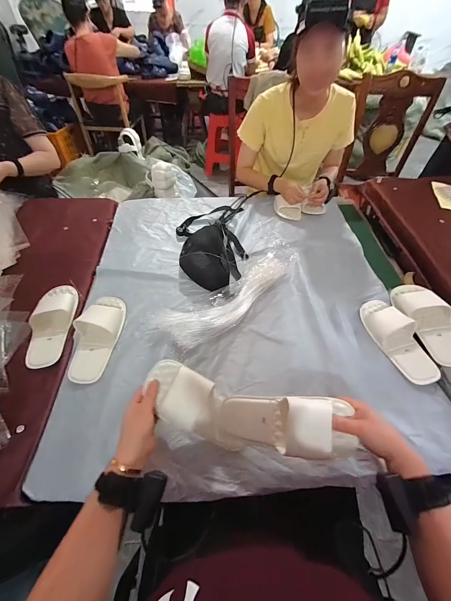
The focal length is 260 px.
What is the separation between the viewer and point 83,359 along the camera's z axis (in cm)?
59.9

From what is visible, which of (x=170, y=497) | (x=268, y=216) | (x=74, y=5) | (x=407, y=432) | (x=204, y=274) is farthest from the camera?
(x=74, y=5)

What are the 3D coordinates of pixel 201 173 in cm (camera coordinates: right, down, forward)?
(-22.8, -122.3, 247.1)

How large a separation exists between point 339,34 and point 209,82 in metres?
1.728

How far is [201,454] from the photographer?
1.599 ft

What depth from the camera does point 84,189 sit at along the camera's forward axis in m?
1.369

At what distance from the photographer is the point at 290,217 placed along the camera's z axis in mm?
975

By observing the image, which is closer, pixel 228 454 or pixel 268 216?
pixel 228 454

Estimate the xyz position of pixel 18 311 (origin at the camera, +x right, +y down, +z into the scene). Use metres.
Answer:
(-0.537, 0.028, 0.666)

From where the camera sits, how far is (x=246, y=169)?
3.519 feet

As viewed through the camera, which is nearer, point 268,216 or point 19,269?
point 19,269

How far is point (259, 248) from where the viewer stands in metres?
0.883

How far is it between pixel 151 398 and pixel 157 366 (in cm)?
5.5

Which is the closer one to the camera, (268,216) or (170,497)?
(170,497)

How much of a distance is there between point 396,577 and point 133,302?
0.827m

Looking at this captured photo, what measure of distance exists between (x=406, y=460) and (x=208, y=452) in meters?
0.330

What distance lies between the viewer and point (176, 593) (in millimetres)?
247

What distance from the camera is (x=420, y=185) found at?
0.986m

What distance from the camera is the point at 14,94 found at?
1.009m

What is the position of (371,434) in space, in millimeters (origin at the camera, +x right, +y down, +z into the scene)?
(239, 219, 419)

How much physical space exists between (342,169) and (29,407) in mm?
1879

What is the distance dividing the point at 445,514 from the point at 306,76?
1089 mm

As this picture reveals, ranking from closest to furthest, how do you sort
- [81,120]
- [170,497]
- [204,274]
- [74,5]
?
1. [170,497]
2. [204,274]
3. [74,5]
4. [81,120]
